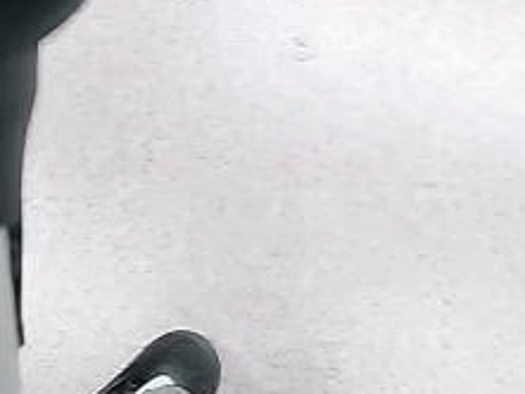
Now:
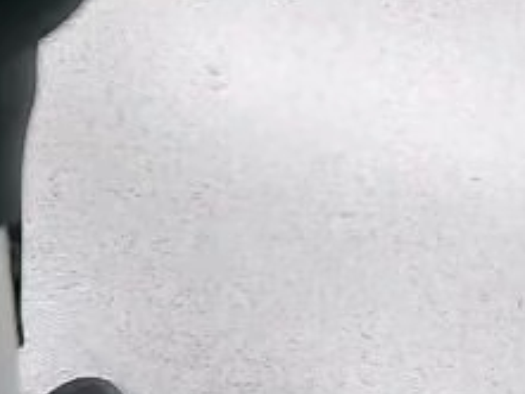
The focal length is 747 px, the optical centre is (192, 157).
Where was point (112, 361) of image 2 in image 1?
[204, 318]
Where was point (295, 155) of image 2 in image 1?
[382, 125]
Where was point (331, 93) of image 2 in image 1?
[418, 64]
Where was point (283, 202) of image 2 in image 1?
[369, 172]
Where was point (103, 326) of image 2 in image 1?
[196, 285]
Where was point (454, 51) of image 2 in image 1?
out of view
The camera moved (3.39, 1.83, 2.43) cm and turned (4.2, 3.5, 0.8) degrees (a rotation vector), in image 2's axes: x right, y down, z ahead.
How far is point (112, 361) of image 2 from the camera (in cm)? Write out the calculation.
In image 1: (204, 318)
Lens distortion: small
Corrected for the turn = (204, 318) rotated by (-4.2, -3.5, -0.8) degrees = (161, 377)
Shift in x = 161 - 112 = 49 px
Pixels from centre = 161 - 192 = -31 px
Depth = (focal length × move right - pixels from centre × move ahead) / shift = (747 × 3.39 - (-31) × 2.43) / 49 = (2532.33 - (-75.33)) / 49 = 2607.66 / 49 = 53.2 cm
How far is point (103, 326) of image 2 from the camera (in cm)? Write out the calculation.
In image 1: (196, 285)
Lens distortion: small
Corrected for the turn = (196, 285) rotated by (-4.2, -3.5, -0.8) degrees = (152, 343)
Shift in x = 152 - 103 = 49 px
Pixels from centre = 152 - 192 = -40 px
Depth = (focal length × move right - pixels from centre × move ahead) / shift = (747 × 3.39 - (-40) × 2.43) / 49 = (2532.33 - (-97.2)) / 49 = 2629.53 / 49 = 53.7 cm
